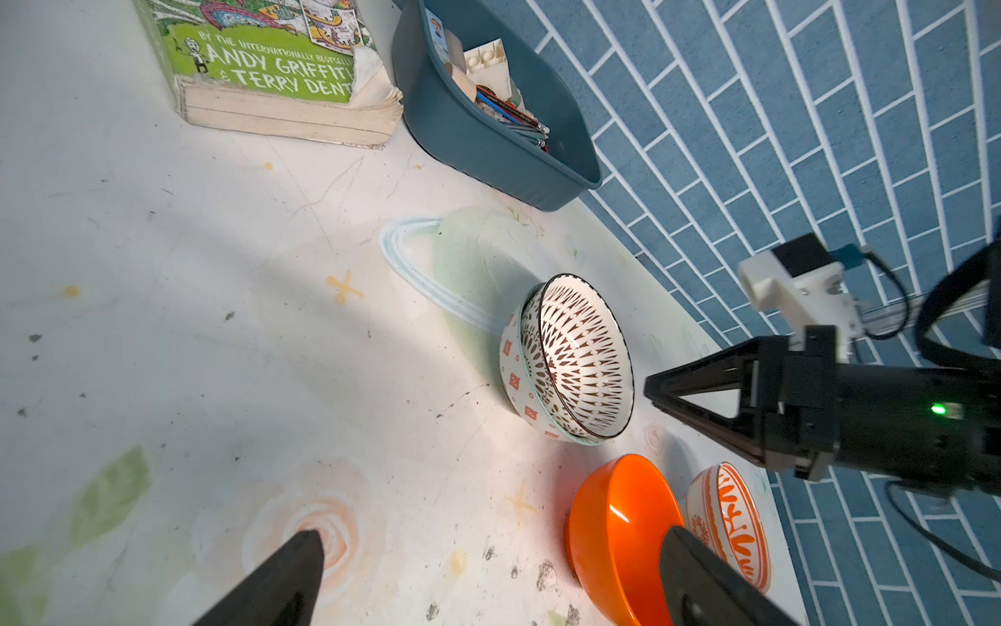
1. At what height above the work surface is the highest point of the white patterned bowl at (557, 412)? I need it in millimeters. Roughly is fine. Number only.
66
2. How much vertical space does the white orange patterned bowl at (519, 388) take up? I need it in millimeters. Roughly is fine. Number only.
54
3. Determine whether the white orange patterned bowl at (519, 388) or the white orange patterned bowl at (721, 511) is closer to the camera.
white orange patterned bowl at (519, 388)
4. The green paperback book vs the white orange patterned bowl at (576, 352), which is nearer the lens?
green paperback book
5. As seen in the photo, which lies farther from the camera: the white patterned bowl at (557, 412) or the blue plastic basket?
blue plastic basket
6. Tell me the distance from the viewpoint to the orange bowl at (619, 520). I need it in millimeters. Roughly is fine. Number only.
285
